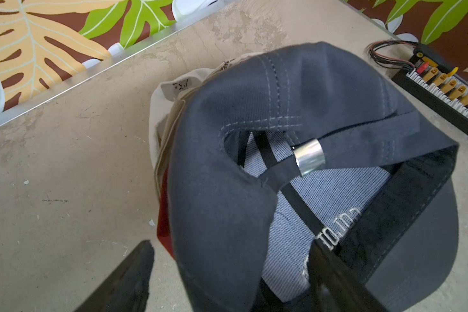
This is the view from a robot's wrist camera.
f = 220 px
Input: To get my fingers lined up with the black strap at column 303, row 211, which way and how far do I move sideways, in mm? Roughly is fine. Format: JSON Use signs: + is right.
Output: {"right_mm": 66}
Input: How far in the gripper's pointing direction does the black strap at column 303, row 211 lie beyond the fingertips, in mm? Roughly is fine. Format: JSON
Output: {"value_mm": 83}
